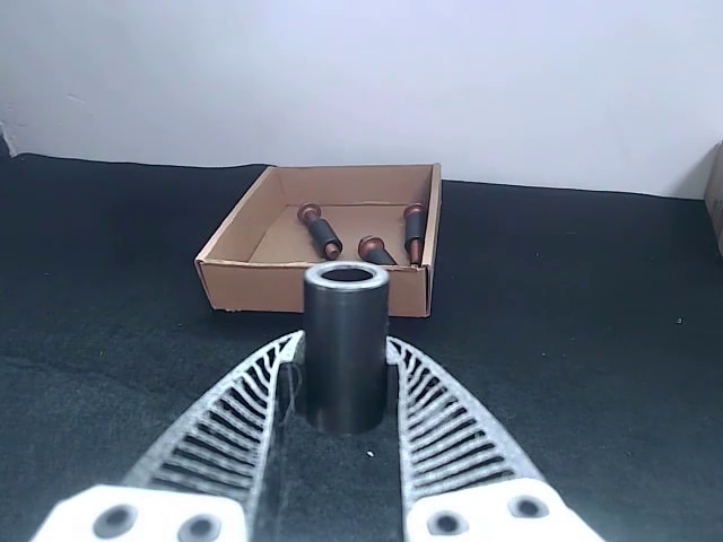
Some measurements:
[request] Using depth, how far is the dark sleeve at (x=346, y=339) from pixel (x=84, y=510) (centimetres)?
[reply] approximately 5.9 centimetres
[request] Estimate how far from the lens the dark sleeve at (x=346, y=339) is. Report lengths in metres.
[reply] approximately 0.116 metres
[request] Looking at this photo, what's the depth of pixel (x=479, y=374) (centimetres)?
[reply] approximately 30.0 centimetres
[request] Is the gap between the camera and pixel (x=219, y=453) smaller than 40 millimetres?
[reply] no
